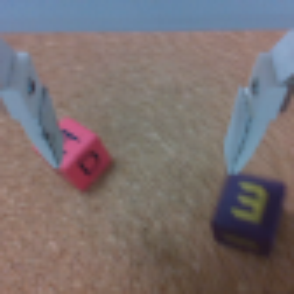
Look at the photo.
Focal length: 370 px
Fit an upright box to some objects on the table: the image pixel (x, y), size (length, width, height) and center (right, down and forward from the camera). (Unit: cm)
1. red letter block: [82, 155], [4.2, 2.9, 3.5], [-4.5, 0.5, 27.5] cm

